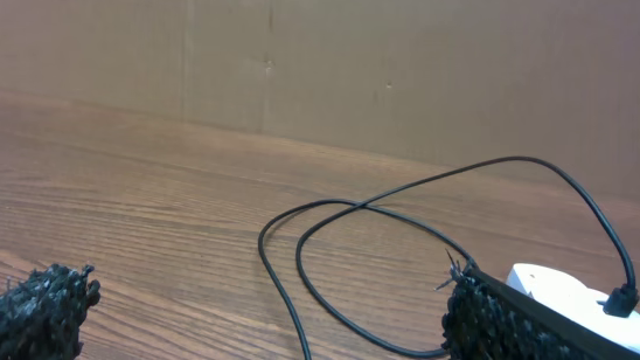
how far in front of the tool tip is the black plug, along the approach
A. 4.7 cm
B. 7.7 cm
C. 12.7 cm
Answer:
C
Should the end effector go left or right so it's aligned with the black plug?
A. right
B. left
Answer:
A
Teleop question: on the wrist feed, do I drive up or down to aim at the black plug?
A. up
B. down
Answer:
B
